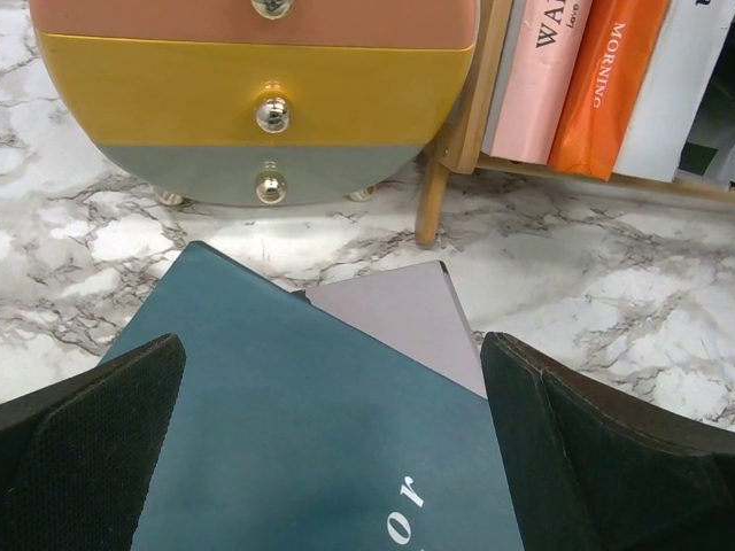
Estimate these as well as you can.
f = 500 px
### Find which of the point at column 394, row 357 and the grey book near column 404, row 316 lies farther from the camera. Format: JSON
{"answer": "grey book near column 404, row 316"}

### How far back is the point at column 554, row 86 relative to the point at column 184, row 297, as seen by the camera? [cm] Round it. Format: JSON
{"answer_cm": 7}

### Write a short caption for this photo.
A gripper reaches over a marble-patterned surface with books and a small rounded set of drawers.

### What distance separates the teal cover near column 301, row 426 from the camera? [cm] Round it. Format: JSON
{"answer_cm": 20}

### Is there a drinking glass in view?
No, there isn't.

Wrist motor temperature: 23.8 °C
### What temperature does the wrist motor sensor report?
23.8 °C

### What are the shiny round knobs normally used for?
They are used for pulling the drawers open.

